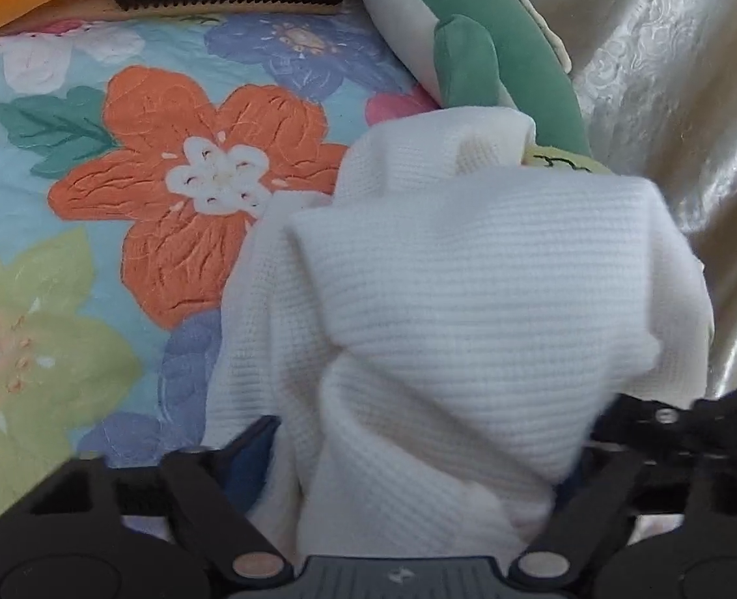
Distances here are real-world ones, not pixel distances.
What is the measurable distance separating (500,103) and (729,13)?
44.4 cm

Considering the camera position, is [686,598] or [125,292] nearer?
[686,598]

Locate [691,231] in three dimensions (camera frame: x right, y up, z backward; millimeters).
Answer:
(380, 84, -481)

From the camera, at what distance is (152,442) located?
15.4cm

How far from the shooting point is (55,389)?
0.484 ft

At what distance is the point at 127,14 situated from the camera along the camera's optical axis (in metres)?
0.256

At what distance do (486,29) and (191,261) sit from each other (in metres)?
0.228

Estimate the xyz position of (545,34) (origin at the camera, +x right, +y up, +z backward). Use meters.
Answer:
(0.123, 0.190, -0.292)

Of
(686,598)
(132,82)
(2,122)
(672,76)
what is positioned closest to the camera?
(686,598)

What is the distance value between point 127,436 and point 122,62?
0.714 ft

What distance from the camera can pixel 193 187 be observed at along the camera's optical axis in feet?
0.712

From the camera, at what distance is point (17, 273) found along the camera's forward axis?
0.163 m

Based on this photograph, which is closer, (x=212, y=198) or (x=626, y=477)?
(x=626, y=477)

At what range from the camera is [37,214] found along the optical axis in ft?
0.588

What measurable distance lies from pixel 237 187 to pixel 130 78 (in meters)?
0.106

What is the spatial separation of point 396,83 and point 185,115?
15.4cm

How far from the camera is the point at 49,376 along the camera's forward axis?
0.490 feet

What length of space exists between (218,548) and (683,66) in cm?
66.2

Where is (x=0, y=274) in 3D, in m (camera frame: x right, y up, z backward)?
(-0.154, 0.011, -0.159)

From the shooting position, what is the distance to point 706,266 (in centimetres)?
48.0

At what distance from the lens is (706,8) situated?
1.344 feet

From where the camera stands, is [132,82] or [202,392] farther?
[132,82]

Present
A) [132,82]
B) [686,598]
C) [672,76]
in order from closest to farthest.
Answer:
[686,598], [132,82], [672,76]
